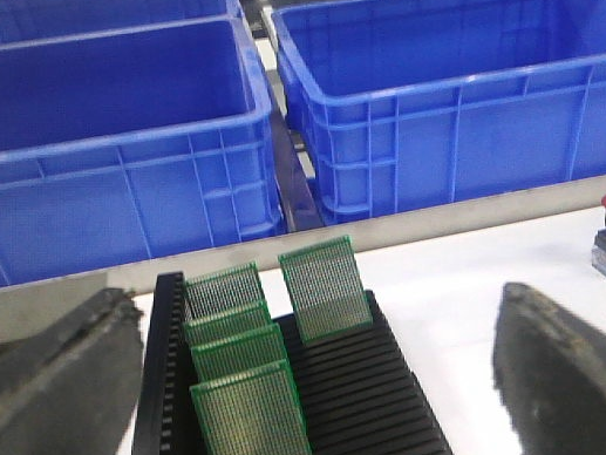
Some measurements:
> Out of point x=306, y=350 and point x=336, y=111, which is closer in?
Point x=306, y=350
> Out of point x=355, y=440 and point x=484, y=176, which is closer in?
Point x=355, y=440
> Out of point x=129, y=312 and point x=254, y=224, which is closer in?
Point x=129, y=312
